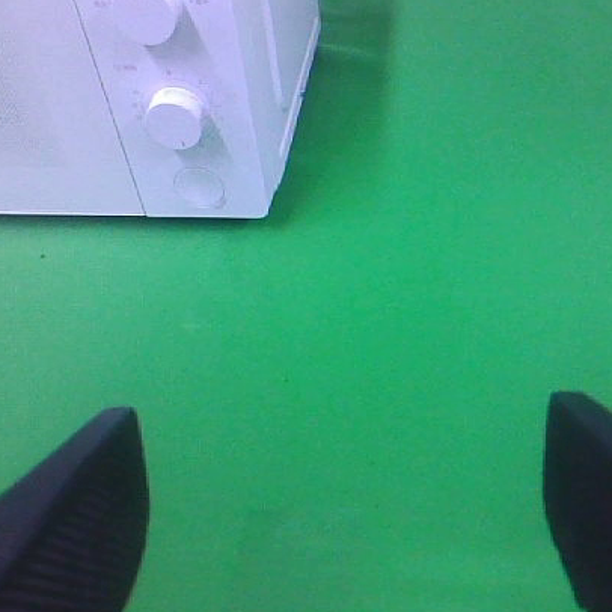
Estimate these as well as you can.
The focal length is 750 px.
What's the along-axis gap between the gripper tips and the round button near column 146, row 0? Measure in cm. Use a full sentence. The fingertips would come level with the round button near column 146, row 0 after a forward move of 33.6 cm.
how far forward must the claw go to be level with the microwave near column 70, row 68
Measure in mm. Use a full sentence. The gripper's remaining advance to be level with the microwave near column 70, row 68 is 382 mm.
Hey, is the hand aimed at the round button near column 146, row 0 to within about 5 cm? No.
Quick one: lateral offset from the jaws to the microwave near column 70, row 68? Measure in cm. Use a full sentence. The lateral shift required before the jaws line up with the microwave near column 70, row 68 is 15.3 cm to the left.
